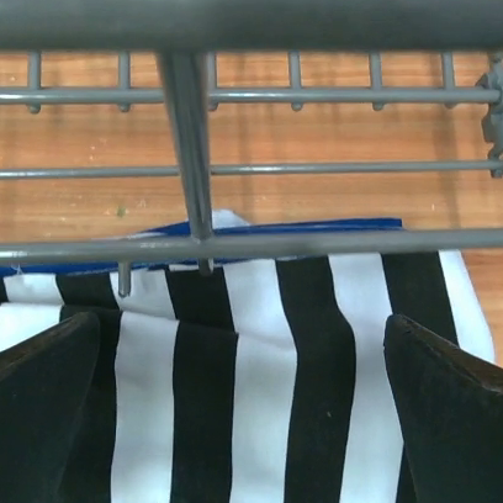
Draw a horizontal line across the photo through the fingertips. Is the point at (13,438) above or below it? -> below
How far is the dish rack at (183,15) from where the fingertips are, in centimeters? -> 12.0 cm
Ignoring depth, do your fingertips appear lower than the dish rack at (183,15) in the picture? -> yes
